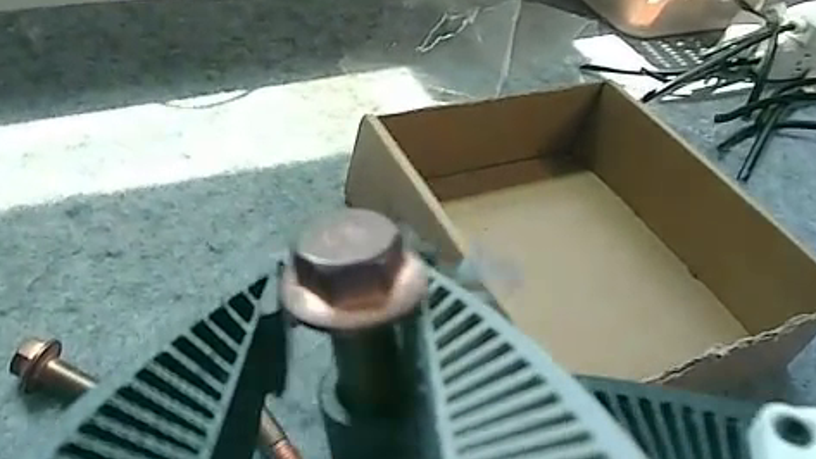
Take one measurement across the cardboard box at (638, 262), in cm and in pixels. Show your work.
Actual size ~ 18.0 cm
Edges: (434, 109), (777, 366)
Size in the image = sqrt((777 - 434)**2 + (366 - 109)**2) = 429 px
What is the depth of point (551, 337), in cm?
33.1
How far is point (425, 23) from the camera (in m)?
0.505
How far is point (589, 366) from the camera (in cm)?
32.3
